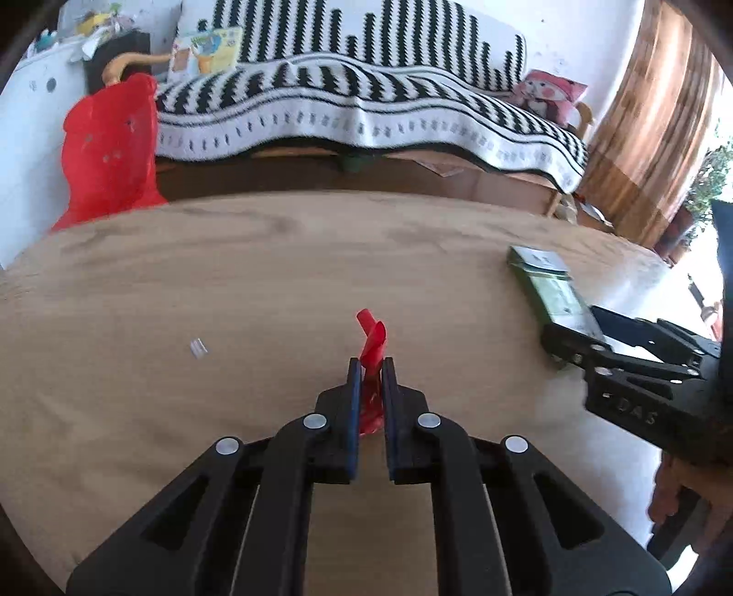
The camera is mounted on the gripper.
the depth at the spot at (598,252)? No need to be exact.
About 26 cm.
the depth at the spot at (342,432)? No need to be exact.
About 7 cm.
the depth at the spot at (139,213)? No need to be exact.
About 18 cm.
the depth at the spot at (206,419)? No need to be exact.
About 11 cm.
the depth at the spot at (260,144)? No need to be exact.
About 58 cm.
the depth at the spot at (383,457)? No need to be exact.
About 11 cm.
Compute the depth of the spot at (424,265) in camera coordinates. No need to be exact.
About 19 cm.
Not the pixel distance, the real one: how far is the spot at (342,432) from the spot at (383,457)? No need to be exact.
About 5 cm.
